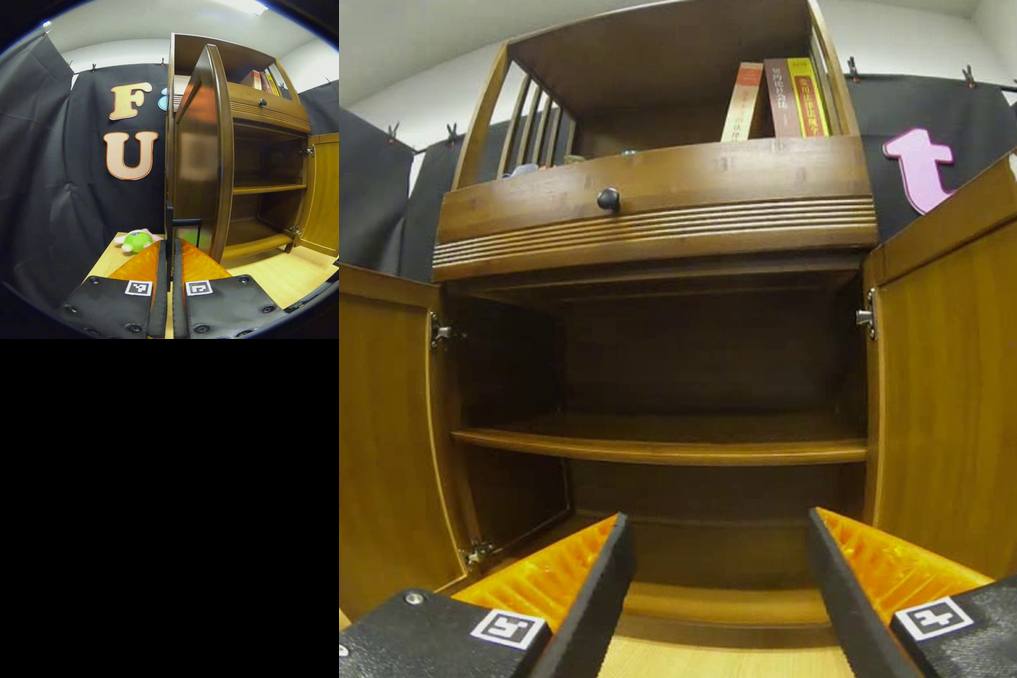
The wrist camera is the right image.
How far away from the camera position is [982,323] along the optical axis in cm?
20.3

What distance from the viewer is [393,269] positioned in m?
1.077

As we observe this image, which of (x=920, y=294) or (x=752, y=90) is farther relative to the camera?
(x=752, y=90)

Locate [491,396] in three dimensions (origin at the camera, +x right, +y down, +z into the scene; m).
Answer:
(-0.315, 0.111, 0.661)

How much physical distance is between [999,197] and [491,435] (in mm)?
643

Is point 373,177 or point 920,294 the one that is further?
point 373,177

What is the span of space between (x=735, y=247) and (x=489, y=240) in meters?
0.319

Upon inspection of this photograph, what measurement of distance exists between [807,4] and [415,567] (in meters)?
1.199

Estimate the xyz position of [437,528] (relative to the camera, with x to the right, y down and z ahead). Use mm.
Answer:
(-350, 312, 478)

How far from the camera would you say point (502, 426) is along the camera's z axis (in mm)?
638

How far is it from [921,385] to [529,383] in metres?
0.684

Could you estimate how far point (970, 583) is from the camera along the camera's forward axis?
72 mm

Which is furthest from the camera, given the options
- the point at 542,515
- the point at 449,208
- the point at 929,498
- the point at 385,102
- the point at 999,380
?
the point at 385,102

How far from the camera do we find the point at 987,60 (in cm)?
119.9

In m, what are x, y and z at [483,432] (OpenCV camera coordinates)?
(-0.292, 0.160, 0.570)

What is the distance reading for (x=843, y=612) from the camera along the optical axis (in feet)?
0.287

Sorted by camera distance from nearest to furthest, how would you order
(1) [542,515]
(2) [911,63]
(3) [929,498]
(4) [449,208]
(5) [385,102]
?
(3) [929,498] → (4) [449,208] → (1) [542,515] → (2) [911,63] → (5) [385,102]

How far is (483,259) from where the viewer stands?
0.499m

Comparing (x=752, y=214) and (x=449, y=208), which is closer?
(x=752, y=214)

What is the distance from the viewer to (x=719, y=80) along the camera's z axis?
0.790 metres

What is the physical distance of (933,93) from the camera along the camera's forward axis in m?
0.899

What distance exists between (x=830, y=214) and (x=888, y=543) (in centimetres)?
37.5

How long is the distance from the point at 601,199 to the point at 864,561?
448mm
